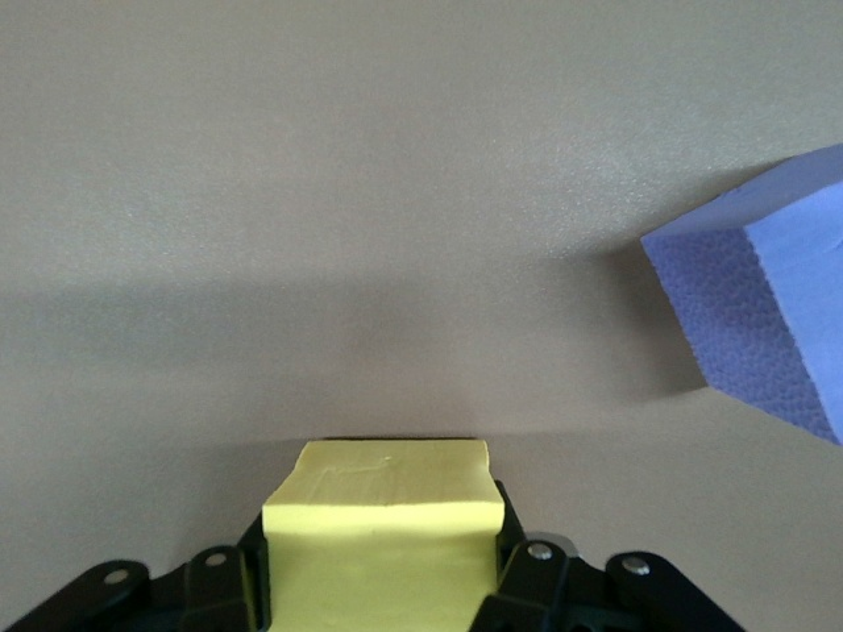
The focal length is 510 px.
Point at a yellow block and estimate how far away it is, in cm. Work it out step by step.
Location: (382, 527)
Endpoints: (266, 535), (494, 535)
Apparent span = 494 − 266 = 228 px
Actual span ≈ 5.6 cm
Distance = focal length × actual span ÷ apparent span = 510 × 5.6 ÷ 228 = 12.5 cm
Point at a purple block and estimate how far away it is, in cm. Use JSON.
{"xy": [747, 263], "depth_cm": 12.2}
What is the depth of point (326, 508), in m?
0.124
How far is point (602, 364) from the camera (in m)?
0.180
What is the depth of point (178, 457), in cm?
18.6
